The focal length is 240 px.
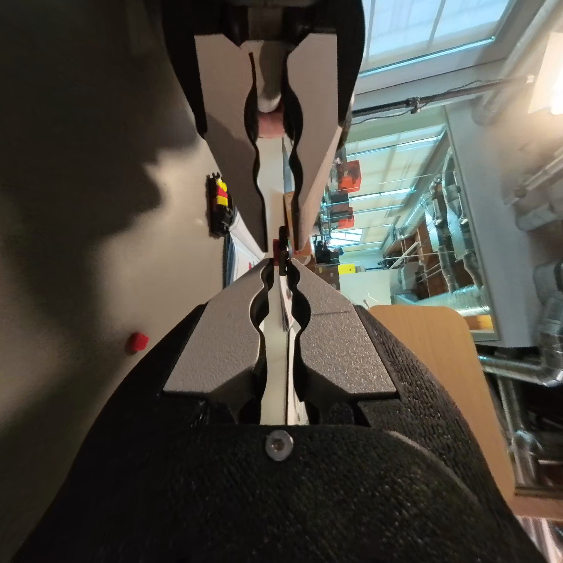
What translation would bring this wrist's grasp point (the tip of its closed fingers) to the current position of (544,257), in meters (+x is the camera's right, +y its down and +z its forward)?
(2.670, -0.235, 2.246)

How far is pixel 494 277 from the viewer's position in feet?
8.139

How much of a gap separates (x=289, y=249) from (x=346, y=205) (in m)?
4.884

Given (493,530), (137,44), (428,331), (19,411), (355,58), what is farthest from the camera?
(428,331)

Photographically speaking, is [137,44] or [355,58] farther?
[137,44]

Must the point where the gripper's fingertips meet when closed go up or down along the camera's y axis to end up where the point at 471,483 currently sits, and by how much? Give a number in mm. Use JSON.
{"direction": "down", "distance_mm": 54}

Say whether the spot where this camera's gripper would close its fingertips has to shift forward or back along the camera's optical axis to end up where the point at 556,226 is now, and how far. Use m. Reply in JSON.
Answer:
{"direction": "forward", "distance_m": 2.273}

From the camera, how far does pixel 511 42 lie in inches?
102.84

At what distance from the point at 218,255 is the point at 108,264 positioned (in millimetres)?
108

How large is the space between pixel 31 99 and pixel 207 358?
0.110m

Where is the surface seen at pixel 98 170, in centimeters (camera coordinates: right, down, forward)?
(-8.2, -5.0, 10.6)

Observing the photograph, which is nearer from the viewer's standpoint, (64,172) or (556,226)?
(64,172)

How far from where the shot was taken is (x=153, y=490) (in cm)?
4.4

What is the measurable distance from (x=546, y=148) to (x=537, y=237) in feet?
2.967

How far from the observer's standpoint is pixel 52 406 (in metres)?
0.082

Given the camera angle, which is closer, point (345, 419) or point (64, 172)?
point (345, 419)

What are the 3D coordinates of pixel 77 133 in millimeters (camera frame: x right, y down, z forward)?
(-85, -62, 98)

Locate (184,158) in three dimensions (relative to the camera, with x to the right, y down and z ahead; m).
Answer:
(-0.071, -0.090, 0.173)

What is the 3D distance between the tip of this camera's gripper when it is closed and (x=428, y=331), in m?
0.480

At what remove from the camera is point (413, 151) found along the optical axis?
13.995 feet

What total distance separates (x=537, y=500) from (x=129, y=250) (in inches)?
140.55

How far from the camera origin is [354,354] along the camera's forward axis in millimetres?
75

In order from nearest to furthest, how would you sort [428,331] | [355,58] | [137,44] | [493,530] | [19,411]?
1. [493,530]
2. [19,411]
3. [355,58]
4. [137,44]
5. [428,331]

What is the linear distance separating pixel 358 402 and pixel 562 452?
3896mm

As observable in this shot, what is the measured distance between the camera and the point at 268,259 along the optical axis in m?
0.135

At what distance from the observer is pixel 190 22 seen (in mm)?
107

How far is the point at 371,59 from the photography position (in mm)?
2814
